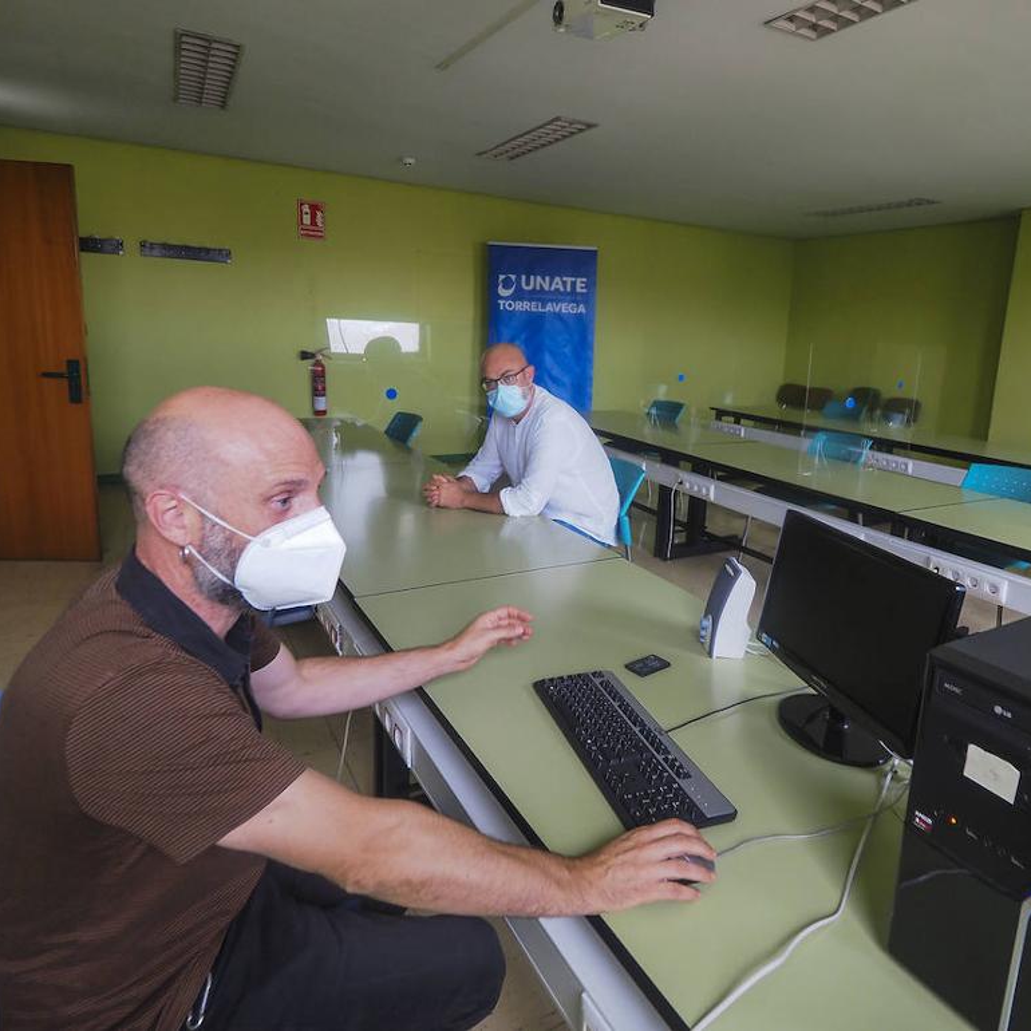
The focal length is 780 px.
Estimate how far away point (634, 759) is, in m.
1.233
